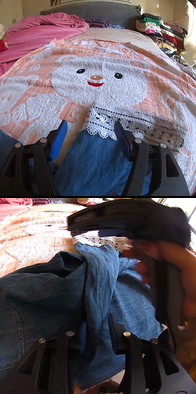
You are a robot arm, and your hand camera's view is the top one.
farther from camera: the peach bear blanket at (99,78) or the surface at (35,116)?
peach bear blanket at (99,78)
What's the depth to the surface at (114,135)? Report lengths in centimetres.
14.4
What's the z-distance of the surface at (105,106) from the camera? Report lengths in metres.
0.174
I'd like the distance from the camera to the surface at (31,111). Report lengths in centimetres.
17.6
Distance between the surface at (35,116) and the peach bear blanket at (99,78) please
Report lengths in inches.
7.5
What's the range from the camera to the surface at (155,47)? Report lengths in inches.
24.1
